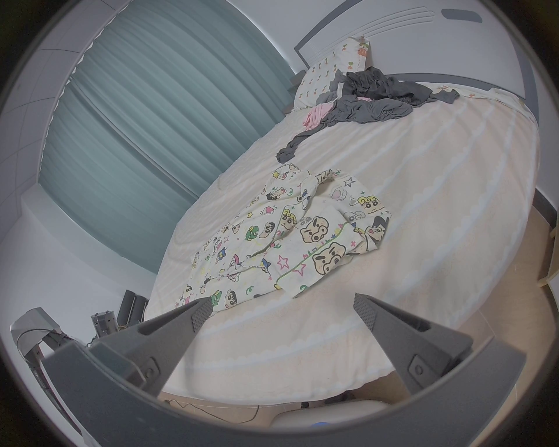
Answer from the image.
How far from the camera would you say the spot at pixel (205, 93) is, in centimetres?
105.0 centimetres
quick q: the spot at pixel (247, 335) under 13 centimetres from the cam? Answer yes or no.
No
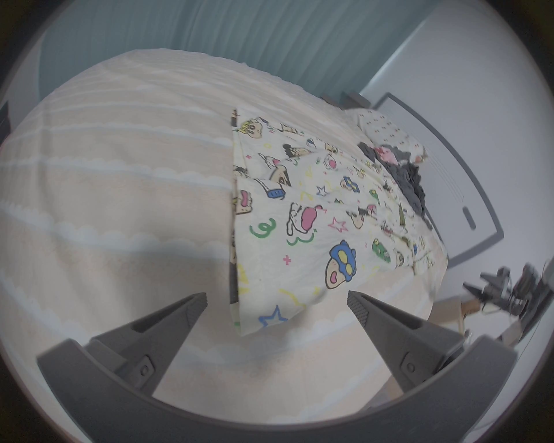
How far from the camera would you say the spot at pixel (190, 268) is, in centimetres?
10.1 centimetres
quick q: the spot at pixel (308, 222) under 10 centimetres from the cam? Answer yes or no.
No
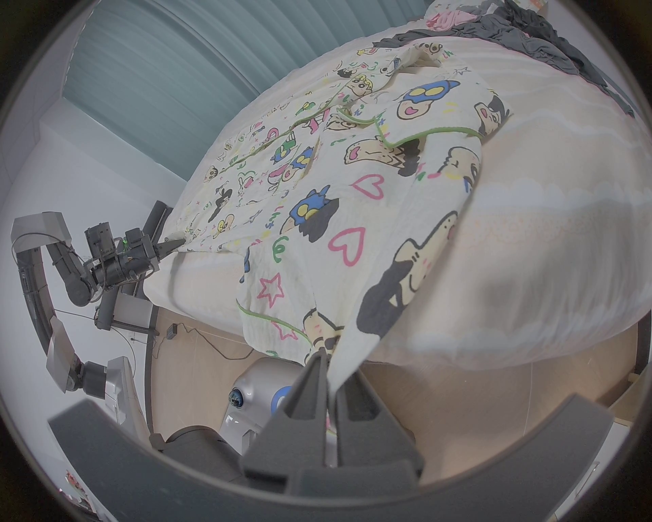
How far from the camera would you say the spot at pixel (277, 295) is, in centimetres?
12.7 centimetres
quick q: the spot at pixel (198, 147) under 300 centimetres from the cam? Answer yes or no.
Yes
